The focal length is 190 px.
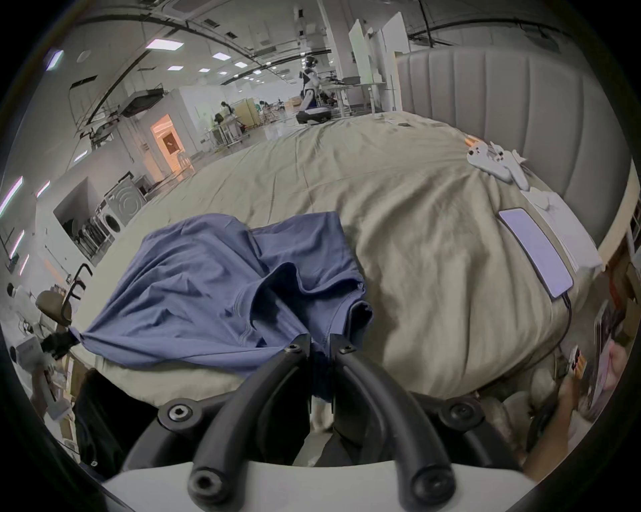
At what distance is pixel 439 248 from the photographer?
0.650ft

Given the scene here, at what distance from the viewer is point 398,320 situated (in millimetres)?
160

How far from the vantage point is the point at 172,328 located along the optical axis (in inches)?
7.35

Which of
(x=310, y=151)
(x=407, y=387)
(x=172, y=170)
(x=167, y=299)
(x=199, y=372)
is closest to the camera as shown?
(x=407, y=387)

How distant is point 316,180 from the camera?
37.5 centimetres

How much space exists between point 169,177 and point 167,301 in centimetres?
735.7

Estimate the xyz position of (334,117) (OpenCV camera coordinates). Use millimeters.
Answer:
(279, -2937, 3307)

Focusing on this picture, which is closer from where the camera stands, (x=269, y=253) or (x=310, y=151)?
(x=269, y=253)

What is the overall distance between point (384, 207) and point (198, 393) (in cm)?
34.8

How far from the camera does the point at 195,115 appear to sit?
444.3 cm

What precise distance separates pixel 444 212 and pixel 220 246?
1.061ft

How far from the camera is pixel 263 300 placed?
172 mm

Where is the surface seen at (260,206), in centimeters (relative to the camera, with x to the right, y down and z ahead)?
(-12.0, -10.0, 36.0)

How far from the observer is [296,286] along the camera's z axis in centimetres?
17.9

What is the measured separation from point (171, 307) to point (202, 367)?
0.11m

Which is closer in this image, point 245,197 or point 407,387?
point 407,387

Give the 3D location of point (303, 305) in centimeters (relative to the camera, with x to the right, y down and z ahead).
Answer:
(-1.7, 4.7, 17.4)

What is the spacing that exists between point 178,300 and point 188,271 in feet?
0.15

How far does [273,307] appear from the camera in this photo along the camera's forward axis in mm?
165

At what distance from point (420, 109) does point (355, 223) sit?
0.85 metres

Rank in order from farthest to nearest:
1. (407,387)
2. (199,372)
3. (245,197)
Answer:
(245,197) > (199,372) > (407,387)

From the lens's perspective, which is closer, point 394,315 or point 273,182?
point 394,315

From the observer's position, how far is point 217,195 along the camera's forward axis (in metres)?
0.48
